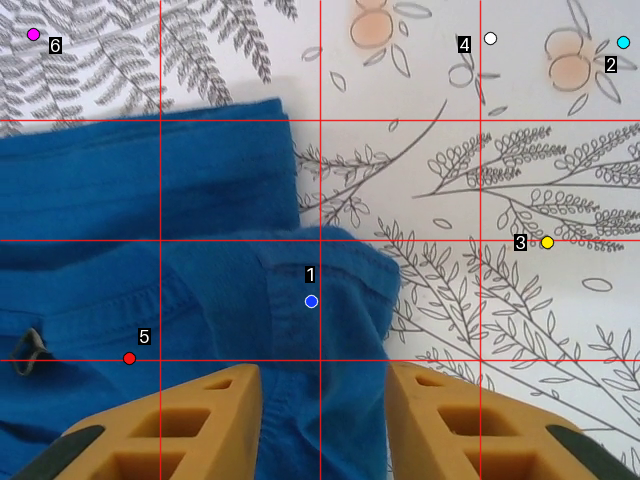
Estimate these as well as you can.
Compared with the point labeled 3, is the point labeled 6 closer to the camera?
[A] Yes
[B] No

B

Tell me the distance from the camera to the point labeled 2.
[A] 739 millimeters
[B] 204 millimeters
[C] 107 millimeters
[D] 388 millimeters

C

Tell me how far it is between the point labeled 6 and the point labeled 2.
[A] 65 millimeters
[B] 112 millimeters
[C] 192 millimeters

C

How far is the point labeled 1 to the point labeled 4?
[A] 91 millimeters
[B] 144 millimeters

A

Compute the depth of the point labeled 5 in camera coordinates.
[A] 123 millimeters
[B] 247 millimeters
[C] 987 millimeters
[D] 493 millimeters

A

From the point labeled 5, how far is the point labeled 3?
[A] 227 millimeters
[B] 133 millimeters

B

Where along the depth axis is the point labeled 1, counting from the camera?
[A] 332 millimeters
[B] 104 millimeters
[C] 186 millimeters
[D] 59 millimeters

B

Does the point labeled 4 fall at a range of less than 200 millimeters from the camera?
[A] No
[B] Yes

B

